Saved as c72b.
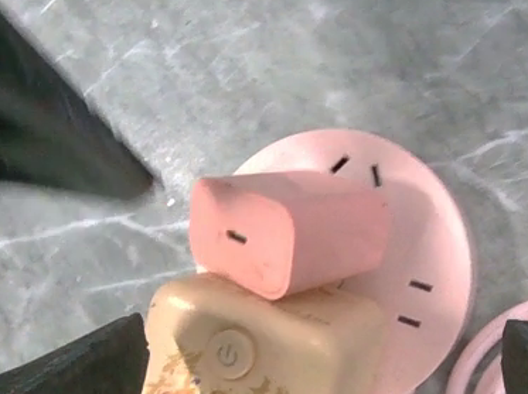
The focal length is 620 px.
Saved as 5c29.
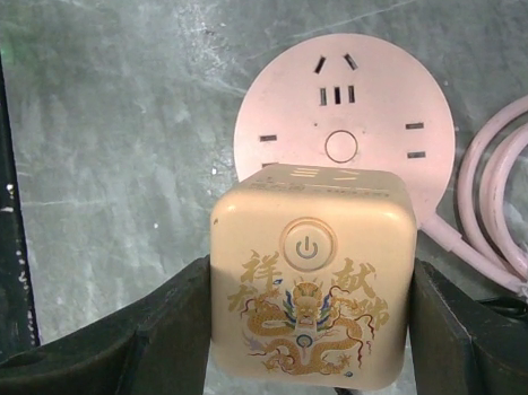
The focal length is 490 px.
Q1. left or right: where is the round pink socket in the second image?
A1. Right.

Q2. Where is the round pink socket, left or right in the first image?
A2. Right.

